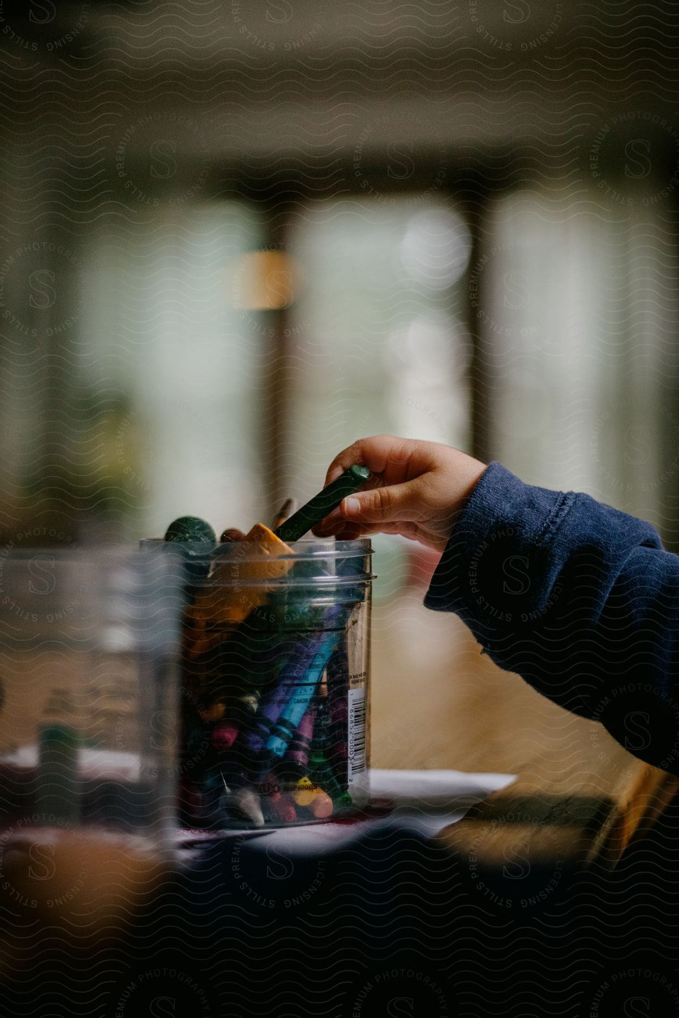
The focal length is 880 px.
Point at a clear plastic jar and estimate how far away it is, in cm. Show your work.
Location: (274, 682)
Opposite edges: (266, 824), (292, 544)
Size in pixels = √((292 - 266)² + (824 - 544)²) = 281 px
Actual size ≈ 13.1 cm
Depth = focal length · actual size / size in pixels = 880 · 13.1 / 281 = 41.0 cm
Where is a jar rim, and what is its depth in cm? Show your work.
Location: (258, 556)
Opposite edges: (140, 548), (372, 550)
Size in pixels = √((372 - 140)² + (550 - 548)²) = 232 px
Actual size ≈ 11.1 cm
Depth = focal length · actual size / size in pixels = 880 · 11.1 / 232 = 42.1 cm
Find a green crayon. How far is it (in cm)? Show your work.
Location: (322, 504)
Opposite edges: (280, 539), (366, 467)
Size in pixels = √((366 - 280)² + (539 - 467)²) = 112 px
Actual size ≈ 5.8 cm
Depth = focal length · actual size / size in pixels = 880 · 5.8 / 112 = 45.6 cm
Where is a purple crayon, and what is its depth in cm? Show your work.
Location: (293, 686)
Opposite edges: (253, 753), (339, 605)
Size in pixels = √((339 - 253)² + (753 - 605)²) = 171 px
Actual size ≈ 7.8 cm
Depth = focal length · actual size / size in pixels = 880 · 7.8 / 171 = 40.1 cm
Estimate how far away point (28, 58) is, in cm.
58.6
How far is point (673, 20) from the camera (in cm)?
57.0
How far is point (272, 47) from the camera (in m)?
0.603
